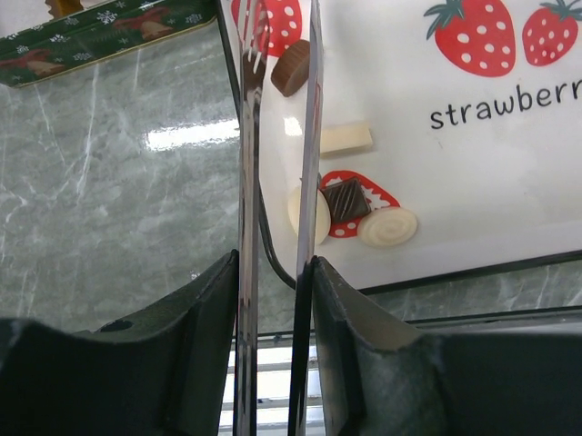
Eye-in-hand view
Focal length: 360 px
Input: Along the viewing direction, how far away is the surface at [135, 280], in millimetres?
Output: 267 mm.
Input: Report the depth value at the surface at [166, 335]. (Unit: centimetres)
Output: 6.6 cm.
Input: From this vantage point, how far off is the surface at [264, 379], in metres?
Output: 0.267 m.
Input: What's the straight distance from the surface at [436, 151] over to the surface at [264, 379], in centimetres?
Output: 20.5 cm.
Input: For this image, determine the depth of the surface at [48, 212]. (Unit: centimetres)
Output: 26.7 cm.
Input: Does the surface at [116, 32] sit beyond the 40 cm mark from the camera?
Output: No.
